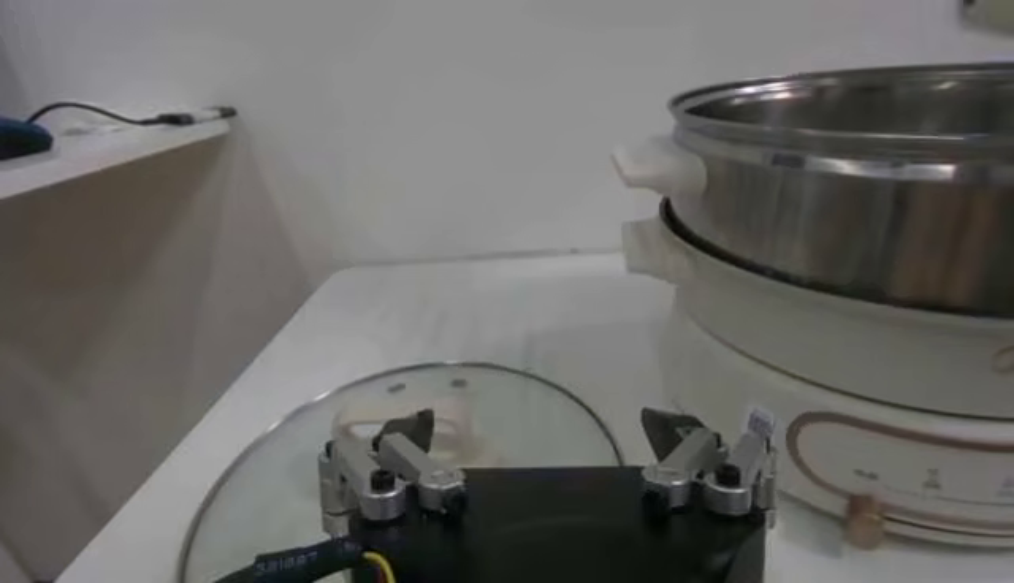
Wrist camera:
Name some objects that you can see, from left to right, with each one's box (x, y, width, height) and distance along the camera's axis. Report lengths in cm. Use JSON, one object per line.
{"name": "glass pot lid", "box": [177, 363, 446, 220], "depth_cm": 40.8}
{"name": "stainless steel steamer pot", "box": [615, 63, 399, 255], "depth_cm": 21.2}
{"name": "white electric cooker", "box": [623, 204, 391, 344], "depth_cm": 25.8}

